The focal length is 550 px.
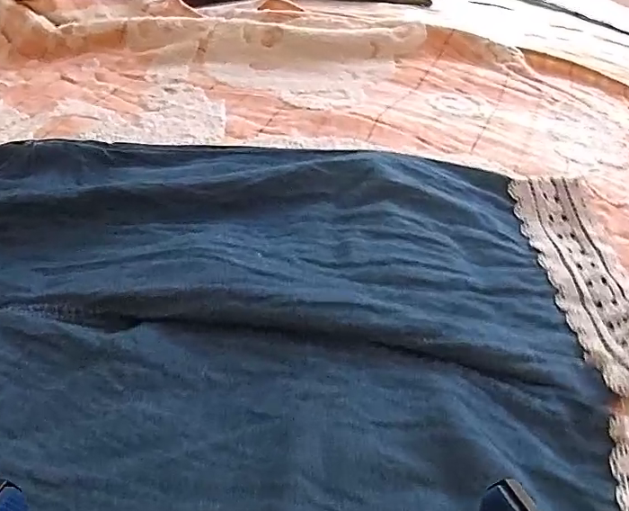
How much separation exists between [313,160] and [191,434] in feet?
0.700

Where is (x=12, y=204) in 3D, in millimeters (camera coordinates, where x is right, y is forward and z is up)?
(-169, 281, 34)

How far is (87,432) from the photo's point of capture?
0.183 m

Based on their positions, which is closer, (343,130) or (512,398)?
(512,398)

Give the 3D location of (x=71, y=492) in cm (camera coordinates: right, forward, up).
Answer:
(-8.2, 16.3, -7.9)

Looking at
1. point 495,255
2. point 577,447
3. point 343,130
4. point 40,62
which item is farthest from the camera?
point 40,62

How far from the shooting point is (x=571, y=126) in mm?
509

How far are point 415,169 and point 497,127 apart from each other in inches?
6.21

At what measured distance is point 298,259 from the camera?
285 millimetres

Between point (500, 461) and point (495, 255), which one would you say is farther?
point (495, 255)

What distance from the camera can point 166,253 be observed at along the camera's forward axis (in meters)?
0.264

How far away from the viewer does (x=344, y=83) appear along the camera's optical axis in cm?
51.5

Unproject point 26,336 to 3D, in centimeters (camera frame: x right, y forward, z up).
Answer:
(-12.4, 21.6, -3.3)

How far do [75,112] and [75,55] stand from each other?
161mm

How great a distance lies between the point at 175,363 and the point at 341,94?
1.131ft

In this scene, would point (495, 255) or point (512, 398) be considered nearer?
point (512, 398)

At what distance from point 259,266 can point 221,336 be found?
4.4cm

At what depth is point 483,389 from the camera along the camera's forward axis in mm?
224

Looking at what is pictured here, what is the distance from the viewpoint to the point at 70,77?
19.78 inches

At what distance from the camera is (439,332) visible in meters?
0.239

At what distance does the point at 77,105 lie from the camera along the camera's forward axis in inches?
17.59

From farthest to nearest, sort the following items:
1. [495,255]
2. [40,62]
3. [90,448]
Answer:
[40,62] → [495,255] → [90,448]

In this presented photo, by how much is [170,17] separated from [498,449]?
0.544 metres
